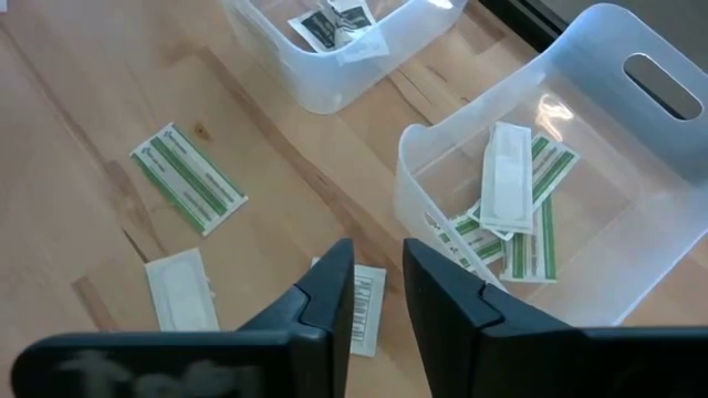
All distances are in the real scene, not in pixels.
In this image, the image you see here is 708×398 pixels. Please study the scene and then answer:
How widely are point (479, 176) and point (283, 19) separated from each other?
0.699 ft

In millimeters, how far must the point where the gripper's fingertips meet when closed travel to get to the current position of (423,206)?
90

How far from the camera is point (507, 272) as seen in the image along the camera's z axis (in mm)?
240

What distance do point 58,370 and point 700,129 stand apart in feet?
1.087

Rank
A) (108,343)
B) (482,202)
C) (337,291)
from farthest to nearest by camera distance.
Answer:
(482,202) → (337,291) → (108,343)

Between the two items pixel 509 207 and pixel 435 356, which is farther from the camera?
pixel 509 207

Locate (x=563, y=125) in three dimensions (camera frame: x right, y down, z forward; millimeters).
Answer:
(174, -58, 293)

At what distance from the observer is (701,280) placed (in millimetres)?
259

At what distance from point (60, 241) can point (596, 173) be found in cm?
39.7

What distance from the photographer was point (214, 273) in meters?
0.241

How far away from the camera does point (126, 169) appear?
26.1 centimetres

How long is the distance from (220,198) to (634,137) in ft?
1.094

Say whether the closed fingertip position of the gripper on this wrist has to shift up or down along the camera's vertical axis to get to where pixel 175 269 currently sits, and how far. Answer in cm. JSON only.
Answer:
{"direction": "down", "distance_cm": 3.0}

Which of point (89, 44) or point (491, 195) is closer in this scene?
point (491, 195)

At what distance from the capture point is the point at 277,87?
29.2cm

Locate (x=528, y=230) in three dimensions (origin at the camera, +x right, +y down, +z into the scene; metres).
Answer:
(0.120, 0.023, 0.244)

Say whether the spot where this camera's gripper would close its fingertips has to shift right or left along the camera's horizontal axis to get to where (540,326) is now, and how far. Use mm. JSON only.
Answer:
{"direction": "right", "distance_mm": 21}

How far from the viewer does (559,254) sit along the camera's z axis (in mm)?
258

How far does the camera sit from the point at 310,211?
0.851 ft

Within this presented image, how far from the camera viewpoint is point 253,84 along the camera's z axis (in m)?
0.291

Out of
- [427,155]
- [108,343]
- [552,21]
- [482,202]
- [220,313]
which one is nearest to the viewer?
[108,343]

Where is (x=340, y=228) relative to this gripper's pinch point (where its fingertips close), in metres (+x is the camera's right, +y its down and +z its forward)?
(-0.019, 0.004, 0.147)

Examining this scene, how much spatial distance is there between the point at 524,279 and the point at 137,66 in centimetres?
33.5

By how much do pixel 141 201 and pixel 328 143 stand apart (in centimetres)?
14.1

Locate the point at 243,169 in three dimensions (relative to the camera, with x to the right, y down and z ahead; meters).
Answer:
(-0.080, -0.020, 0.267)

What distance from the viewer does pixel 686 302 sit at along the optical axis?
25.3 centimetres

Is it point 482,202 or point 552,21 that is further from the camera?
point 552,21
